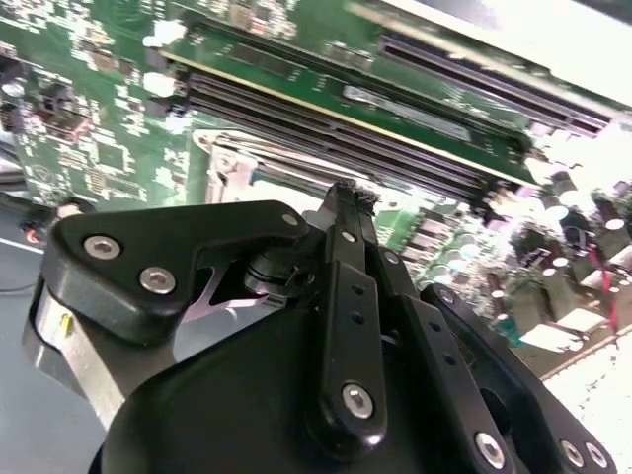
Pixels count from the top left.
[request] what's the real distance the green board at column 90, row 129 to the spot at column 396, row 240
[reply] The distance is about 161 mm.
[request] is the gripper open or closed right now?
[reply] looks closed
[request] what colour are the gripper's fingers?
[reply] the gripper's fingers are black.
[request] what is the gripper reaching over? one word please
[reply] motherboard
